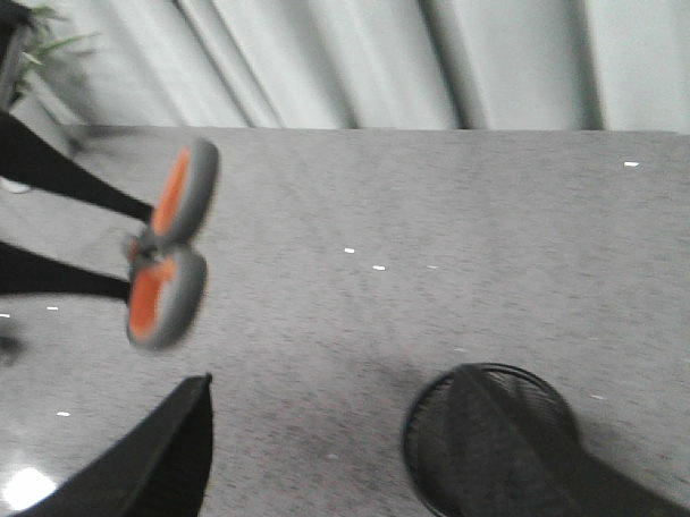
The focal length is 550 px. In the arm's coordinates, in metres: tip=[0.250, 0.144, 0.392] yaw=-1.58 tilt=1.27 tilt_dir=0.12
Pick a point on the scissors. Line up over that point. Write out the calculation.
Scissors: at (175, 243)
Where the gripper would land: below the picture
Error right in the picture: about -0.069 m
Error up in the picture: about 0.104 m
Picture right, in the arm's axes = (cos(yaw), sin(yaw)) = (cos(-1.58), sin(-1.58)) = (-0.009, -1.000)
Picture up, in the arm's axes = (-sin(yaw), cos(yaw)) = (1.000, -0.009)
Move = error right * picture right + error up * picture up = -0.069 * (-0.009, -1.000) + 0.104 * (1.000, -0.009) = (0.105, 0.068) m
New position = tip + move = (0.250, 0.144) + (0.105, 0.068) = (0.355, 0.212) m
Length of the move = sqrt(0.105^2 + 0.068^2) = 0.125 m
Lined up before moving (within 0.02 m)? 0.125 >= 0.02, so no
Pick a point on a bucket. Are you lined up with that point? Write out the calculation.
Bucket: at (429, 448)
Where the gripper would land: below the picture
Error right in the picture: about -0.019 m
Error up in the picture: about 0.101 m
Picture right, in the arm's axes = (cos(yaw), sin(yaw)) = (cos(-1.58), sin(-1.58)) = (-0.009, -1.000)
Picture up, in the arm's axes = (-sin(yaw), cos(yaw)) = (1.000, -0.009)
Move = error right * picture right + error up * picture up = -0.019 * (-0.009, -1.000) + 0.101 * (1.000, -0.009) = (0.101, 0.018) m
New position = tip + move = (0.250, 0.144) + (0.101, 0.018) = (0.351, 0.162) m
Length of the move = sqrt(0.101^2 + 0.018^2) = 0.103 m
Lined up (within 0.02 m)? 0.103 >= 0.02, so no
